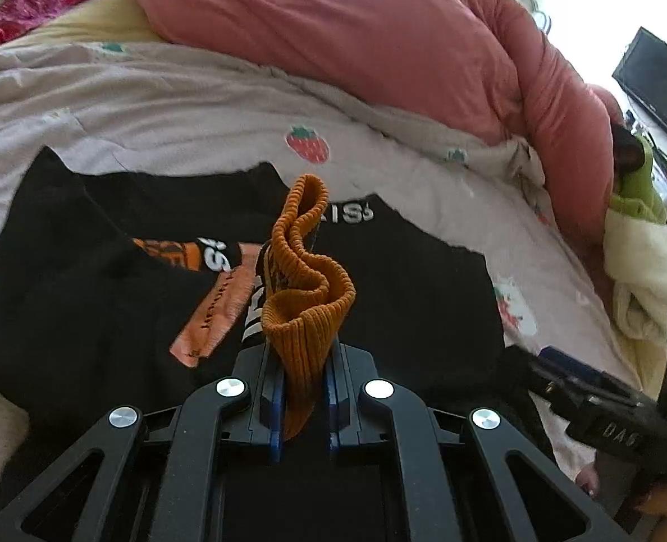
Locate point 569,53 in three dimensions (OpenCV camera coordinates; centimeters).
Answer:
(190.6, -160.7, 181.9)

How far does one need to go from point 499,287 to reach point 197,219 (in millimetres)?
361

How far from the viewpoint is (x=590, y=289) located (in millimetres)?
509

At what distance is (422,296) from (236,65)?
0.430 m

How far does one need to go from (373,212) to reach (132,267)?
0.252 metres

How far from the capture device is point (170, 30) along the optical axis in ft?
1.342

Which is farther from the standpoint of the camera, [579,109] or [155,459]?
[579,109]

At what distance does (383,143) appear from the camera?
0.493 meters

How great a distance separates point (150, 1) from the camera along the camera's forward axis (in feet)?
1.250

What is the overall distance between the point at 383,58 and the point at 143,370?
0.499m

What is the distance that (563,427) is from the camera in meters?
0.293

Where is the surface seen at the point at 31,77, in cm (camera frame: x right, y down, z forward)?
(-34.5, -21.6, 23.3)

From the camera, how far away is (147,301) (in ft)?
0.604

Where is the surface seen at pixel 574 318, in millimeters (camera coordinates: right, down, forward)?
(381, 83, 446)

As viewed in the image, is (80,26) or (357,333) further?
(80,26)

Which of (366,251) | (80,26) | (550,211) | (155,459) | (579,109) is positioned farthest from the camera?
(550,211)

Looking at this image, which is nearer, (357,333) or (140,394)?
(140,394)

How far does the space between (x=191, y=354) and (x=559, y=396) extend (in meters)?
0.200

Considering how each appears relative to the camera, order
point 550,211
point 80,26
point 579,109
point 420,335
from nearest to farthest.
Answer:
point 420,335
point 80,26
point 579,109
point 550,211

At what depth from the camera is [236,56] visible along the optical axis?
1.475 feet

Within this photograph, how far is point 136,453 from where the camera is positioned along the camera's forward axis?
0.188 feet

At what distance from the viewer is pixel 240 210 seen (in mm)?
292

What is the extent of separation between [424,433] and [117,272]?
196 millimetres
